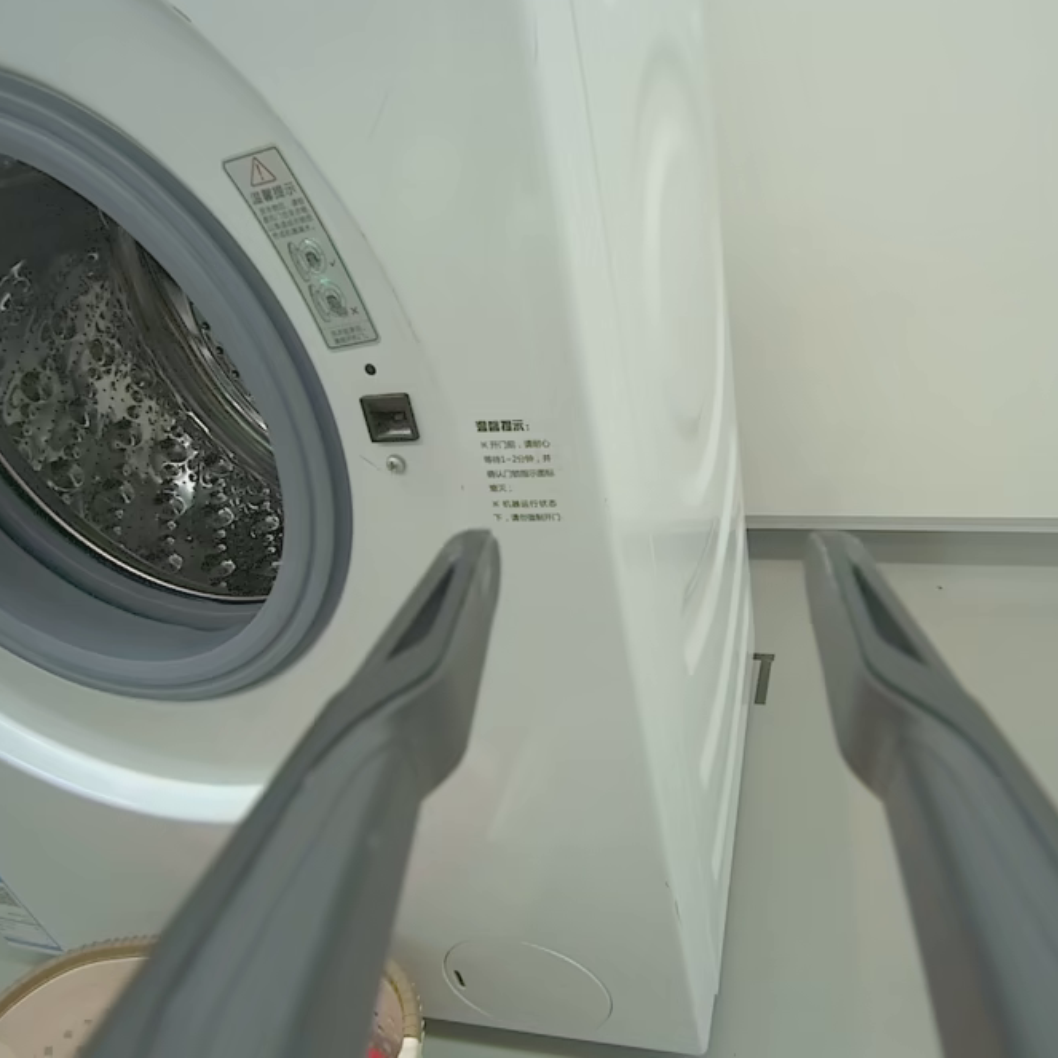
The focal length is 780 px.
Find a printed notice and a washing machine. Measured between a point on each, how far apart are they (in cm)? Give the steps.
Printed notice: at (517, 457), depth ≈ 28.1 cm
Washing machine: at (163, 225), depth ≈ 27.9 cm
Gap in the image plane ≈ 15.1 cm
Depth gap = 28.1 - 27.9 = 0.2 cm
Straight-line distance = sqrt(gap in the image plane^2 + depth gap^2) = sqrt(15.1^2 + 0.2^2) = 15.1 cm
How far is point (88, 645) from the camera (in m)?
0.415
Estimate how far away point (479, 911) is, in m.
0.422
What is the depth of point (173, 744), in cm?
42.9
